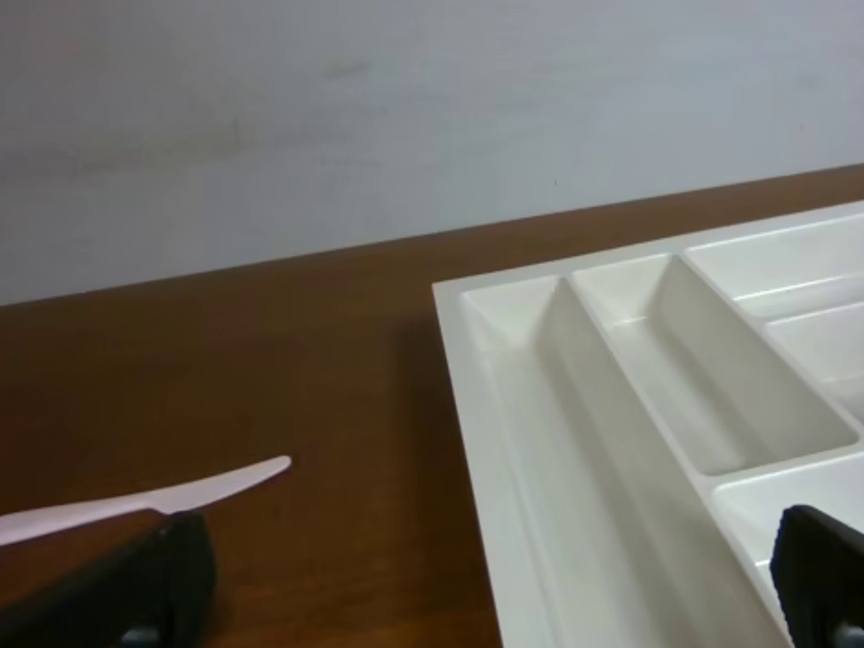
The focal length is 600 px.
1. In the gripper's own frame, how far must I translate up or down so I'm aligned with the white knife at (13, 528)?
0.178 m down.
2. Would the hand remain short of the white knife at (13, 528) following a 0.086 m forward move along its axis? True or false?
True.
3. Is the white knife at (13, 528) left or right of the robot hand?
Left.
